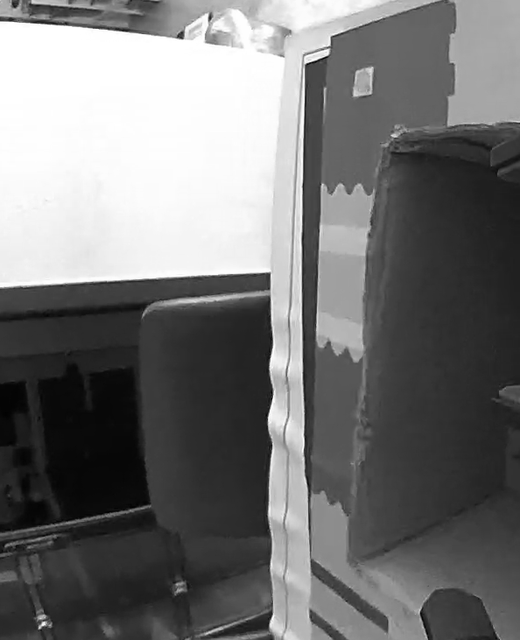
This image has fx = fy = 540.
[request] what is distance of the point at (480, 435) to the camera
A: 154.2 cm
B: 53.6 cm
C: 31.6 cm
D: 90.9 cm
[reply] C
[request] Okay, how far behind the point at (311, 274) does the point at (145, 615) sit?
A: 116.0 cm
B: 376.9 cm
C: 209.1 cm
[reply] A
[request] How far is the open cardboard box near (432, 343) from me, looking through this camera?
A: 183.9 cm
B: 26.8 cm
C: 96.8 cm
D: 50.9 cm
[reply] B
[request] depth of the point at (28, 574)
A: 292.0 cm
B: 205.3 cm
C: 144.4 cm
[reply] C
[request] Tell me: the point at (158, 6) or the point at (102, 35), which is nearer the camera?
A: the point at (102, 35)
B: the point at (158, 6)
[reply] A
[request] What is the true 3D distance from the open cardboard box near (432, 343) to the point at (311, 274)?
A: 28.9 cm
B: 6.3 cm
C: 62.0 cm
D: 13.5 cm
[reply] A
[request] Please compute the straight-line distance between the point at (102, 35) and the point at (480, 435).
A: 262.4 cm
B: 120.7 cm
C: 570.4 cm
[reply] B
